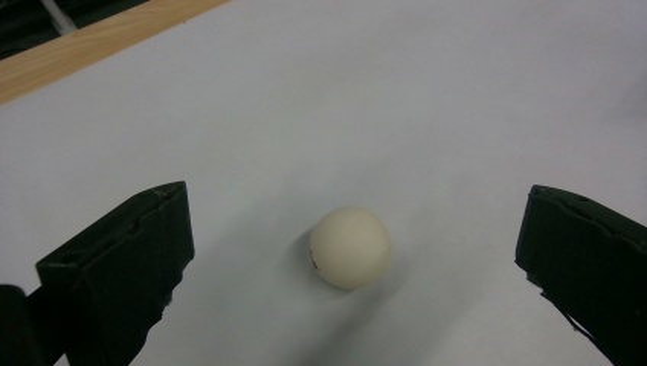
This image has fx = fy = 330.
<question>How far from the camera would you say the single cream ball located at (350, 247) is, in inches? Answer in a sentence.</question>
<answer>Measured from the camera, the single cream ball located at (350, 247) is 6 inches away.</answer>
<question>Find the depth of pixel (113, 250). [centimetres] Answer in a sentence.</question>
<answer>Pixel (113, 250) is at a depth of 6 centimetres.</answer>
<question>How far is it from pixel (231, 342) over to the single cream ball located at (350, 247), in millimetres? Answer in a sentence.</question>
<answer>The 3D distance between pixel (231, 342) and the single cream ball located at (350, 247) comes to 76 millimetres.</answer>
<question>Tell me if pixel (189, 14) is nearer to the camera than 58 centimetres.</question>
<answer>yes</answer>
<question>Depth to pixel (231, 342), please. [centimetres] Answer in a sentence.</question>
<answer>Looking through the camera, pixel (231, 342) is about 16 centimetres away.</answer>
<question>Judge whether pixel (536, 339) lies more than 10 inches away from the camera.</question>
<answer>no</answer>
